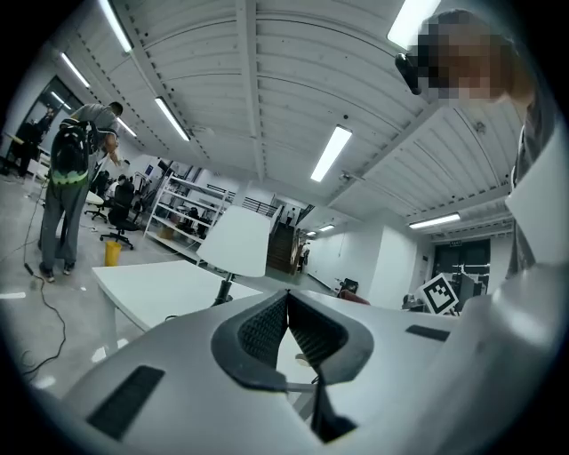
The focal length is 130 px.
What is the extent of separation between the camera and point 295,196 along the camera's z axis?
11.975 feet

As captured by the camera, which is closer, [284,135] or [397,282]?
[284,135]

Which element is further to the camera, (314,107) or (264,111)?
(264,111)

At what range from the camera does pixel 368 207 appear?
3.16m

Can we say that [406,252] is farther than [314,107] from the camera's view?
Yes

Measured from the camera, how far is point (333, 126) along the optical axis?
5.153 ft

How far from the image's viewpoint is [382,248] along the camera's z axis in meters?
2.63

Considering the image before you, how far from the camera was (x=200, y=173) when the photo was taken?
5.80 metres

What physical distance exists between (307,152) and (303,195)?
1488mm

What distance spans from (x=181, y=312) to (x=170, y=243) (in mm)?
3603

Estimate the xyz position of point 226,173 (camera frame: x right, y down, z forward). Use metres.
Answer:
(-1.689, -1.544, 3.555)

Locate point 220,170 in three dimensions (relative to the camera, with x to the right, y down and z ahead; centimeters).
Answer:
(-187.9, -167.9, 356.9)

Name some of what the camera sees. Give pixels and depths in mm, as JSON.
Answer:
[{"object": "lamp", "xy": [236, 245], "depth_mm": 332}]

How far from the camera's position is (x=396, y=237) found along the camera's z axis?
268.4 centimetres

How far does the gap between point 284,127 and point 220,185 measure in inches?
193.15

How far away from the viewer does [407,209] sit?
8.092 feet

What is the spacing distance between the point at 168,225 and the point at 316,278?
5.27 meters

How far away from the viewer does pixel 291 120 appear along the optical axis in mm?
1715
